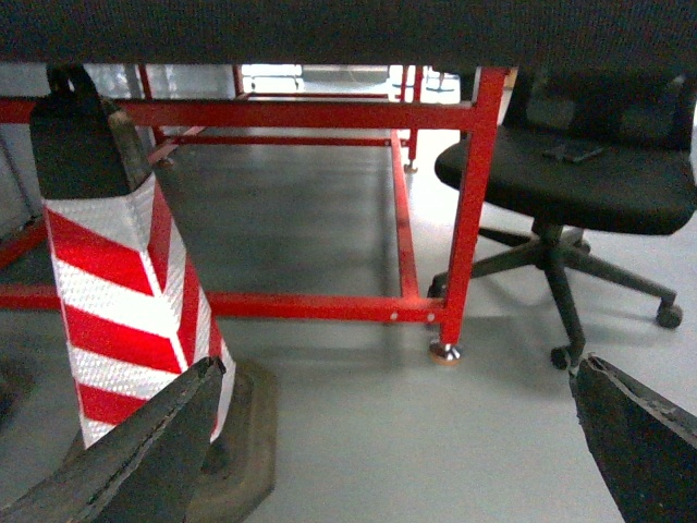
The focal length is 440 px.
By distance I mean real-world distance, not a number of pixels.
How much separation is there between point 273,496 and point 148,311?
39.3 cm

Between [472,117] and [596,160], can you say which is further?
[596,160]

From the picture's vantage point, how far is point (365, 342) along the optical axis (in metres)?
1.081

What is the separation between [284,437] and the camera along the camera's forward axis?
84.7 cm

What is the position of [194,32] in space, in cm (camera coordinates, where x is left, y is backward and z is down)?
(6.4, -17.4, -9.6)

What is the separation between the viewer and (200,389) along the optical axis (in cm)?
9.2

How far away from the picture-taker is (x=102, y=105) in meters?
0.512

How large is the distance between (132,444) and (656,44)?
0.216m

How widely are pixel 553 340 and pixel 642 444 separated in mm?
1114

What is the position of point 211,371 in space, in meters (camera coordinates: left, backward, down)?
(0.032, -0.098, 0.023)

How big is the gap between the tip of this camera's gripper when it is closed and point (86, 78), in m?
0.565

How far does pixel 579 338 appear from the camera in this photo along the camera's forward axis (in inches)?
38.36

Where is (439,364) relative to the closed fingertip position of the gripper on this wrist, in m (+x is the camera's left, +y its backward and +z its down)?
(-0.188, -0.917, 0.195)

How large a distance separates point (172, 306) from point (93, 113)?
266mm

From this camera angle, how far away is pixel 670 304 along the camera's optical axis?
1118mm

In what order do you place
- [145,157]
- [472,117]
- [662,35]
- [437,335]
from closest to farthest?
[662,35], [145,157], [472,117], [437,335]

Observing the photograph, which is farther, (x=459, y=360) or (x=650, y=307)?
(x=650, y=307)

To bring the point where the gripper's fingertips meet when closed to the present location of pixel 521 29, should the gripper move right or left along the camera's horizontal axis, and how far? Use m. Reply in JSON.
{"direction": "right", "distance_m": 0.055}

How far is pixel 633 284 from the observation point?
112.8 centimetres

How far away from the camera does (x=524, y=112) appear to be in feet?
3.979

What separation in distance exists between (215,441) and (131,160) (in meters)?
0.461

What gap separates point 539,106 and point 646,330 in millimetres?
657

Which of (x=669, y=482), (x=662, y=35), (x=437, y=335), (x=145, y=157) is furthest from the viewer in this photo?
(x=437, y=335)

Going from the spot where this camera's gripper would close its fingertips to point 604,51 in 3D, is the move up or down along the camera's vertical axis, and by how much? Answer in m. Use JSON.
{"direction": "up", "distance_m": 0.110}

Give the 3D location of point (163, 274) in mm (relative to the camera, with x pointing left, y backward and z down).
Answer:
(267, -609, 4)

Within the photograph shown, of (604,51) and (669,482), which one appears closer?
(669,482)

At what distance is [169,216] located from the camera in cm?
65.2
